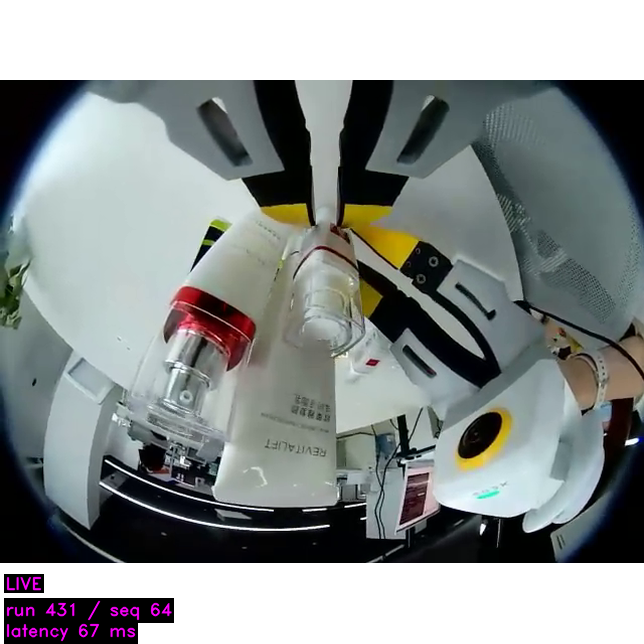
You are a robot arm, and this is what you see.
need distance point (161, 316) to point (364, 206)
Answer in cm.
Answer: 31.7
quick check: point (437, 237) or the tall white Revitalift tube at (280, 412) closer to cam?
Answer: tall white Revitalift tube at (280, 412)
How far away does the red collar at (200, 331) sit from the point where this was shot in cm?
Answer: 6.8
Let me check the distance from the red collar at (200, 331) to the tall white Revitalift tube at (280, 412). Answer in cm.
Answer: 4.5
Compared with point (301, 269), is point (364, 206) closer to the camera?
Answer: Yes.
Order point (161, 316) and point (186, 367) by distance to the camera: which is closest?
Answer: point (186, 367)
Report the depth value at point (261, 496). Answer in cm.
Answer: 5.6
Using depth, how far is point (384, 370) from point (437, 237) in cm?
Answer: 23.6
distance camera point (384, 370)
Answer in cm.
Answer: 34.2
